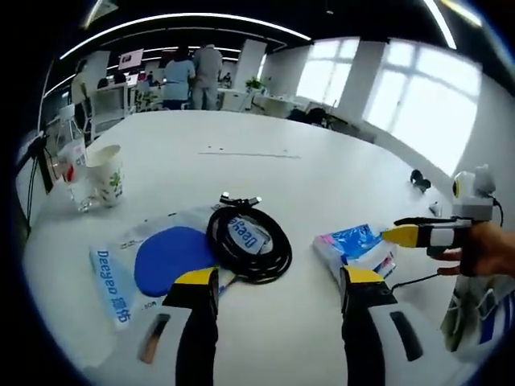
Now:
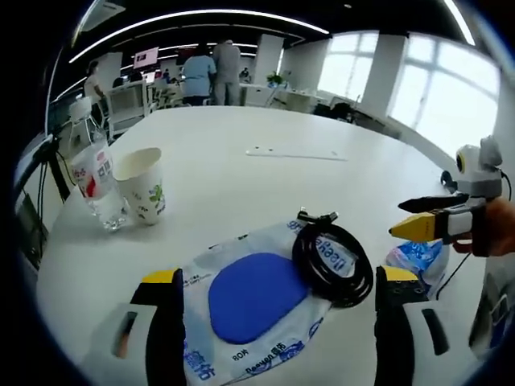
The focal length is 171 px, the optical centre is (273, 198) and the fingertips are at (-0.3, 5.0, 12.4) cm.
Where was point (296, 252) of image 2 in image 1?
[209, 228]
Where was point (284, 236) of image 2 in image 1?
[207, 215]
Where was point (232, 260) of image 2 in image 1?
[159, 230]
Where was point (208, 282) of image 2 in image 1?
[138, 246]
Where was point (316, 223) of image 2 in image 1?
[237, 206]
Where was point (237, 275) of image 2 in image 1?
[160, 242]
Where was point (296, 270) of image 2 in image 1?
[207, 242]
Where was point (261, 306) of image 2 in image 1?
[172, 267]
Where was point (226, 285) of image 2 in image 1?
[151, 249]
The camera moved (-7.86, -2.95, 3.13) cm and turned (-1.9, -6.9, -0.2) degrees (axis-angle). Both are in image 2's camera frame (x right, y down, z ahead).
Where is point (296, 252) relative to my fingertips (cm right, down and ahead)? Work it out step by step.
Match in image 1: (209, 228)
Lens distortion: too large to triangulate
Depth by eye ≈ 17.5 cm
Right of the camera ≈ 2.4 cm
Down from the camera ≈ 5.8 cm
From the fingertips = (right, down, depth) - fingertips = (2.4, 5.8, 17.5) - (-0.3, 5.0, 12.4) = (2.7, 0.8, 5.1) cm
Would the fingertips close on that exact spot? no
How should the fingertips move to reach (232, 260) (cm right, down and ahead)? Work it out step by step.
Match in image 1: (159, 230)
Lens distortion: too large to triangulate
Depth by eye ≈ 16.4 cm
Right of the camera ≈ -4.2 cm
Down from the camera ≈ 6.3 cm
From the fingertips = (right, down, depth) - fingertips = (-4.2, 6.3, 16.4) - (-0.3, 5.0, 12.4) = (-3.9, 1.3, 4.0) cm
Would the fingertips close on that exact spot? no
